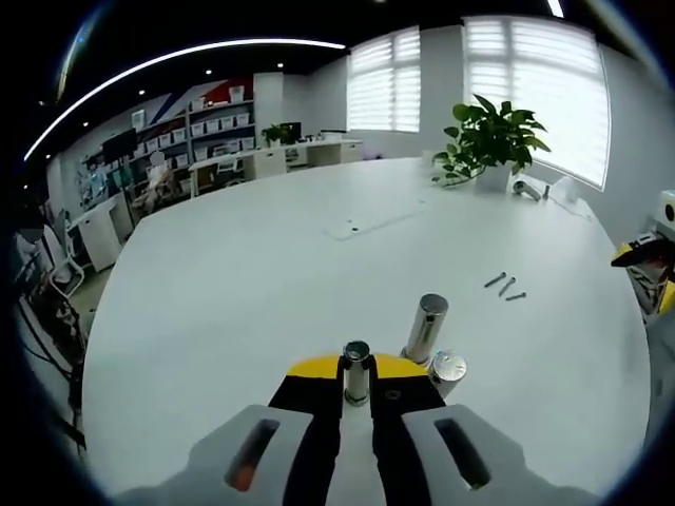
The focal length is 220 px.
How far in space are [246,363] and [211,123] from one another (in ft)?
16.502

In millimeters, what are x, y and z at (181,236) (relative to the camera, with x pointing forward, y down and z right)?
(367, -44, -360)

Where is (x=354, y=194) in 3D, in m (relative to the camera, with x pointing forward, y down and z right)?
(0.547, -0.158, 0.004)

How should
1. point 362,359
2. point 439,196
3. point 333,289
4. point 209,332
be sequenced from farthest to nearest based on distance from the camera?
point 439,196
point 333,289
point 209,332
point 362,359

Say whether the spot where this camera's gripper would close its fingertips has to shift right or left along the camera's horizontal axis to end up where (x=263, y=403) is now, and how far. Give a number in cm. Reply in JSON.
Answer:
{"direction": "left", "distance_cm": 7.0}

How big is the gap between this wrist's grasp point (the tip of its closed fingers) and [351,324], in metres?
0.086

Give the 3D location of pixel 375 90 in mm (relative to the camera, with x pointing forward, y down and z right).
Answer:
(2923, -2763, 373)

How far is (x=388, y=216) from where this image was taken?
41.7cm

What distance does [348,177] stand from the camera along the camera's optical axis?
71.4 cm

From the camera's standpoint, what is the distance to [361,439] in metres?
0.112

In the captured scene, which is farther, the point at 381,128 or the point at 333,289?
the point at 381,128

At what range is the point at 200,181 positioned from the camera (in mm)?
3532

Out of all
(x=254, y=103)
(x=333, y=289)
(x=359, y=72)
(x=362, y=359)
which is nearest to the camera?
(x=362, y=359)

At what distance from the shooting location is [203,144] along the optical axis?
336.4cm

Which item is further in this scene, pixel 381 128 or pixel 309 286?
pixel 381 128

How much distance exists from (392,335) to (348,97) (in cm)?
450.0

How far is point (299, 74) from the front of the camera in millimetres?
3852

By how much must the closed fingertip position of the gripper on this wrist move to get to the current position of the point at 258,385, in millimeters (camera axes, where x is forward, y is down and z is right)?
(27, 41, -77)

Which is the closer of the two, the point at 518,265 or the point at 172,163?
the point at 518,265

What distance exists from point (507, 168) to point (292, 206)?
2.481ft

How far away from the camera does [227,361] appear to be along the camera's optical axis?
6.20 inches

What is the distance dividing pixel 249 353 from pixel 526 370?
0.825ft

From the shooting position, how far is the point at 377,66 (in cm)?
266.7

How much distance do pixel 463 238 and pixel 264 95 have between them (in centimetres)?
532.8

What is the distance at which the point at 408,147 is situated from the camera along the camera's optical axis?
113.82 inches

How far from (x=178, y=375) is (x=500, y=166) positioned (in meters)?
0.975

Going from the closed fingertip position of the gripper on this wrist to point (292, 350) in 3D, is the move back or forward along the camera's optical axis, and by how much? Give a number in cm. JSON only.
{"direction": "forward", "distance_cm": 5.9}
